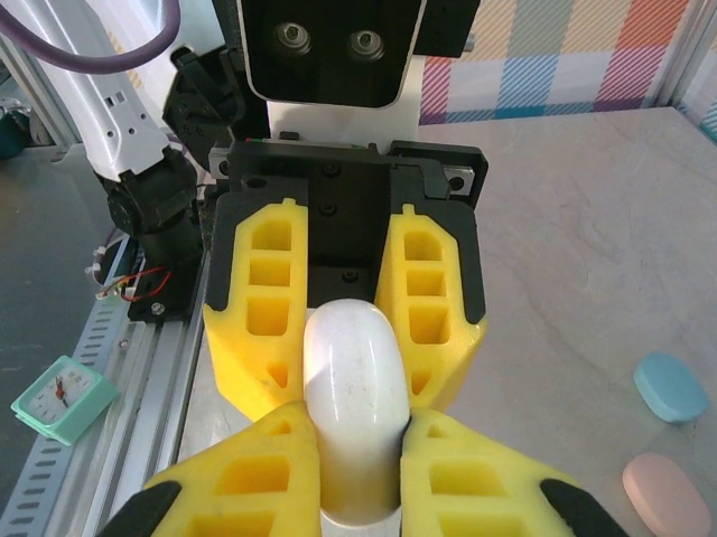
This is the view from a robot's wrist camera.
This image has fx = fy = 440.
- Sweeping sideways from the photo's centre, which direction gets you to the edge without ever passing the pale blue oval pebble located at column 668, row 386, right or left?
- left
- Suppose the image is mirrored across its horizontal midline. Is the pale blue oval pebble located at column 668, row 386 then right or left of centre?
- right
